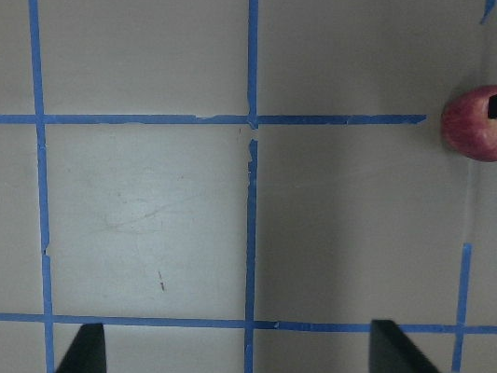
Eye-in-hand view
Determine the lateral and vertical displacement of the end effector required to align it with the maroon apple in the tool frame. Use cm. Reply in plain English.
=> 24.9 cm to the right and 8.5 cm up, then it's aligned.
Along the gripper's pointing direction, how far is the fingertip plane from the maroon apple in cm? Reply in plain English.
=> It's 26.9 cm.
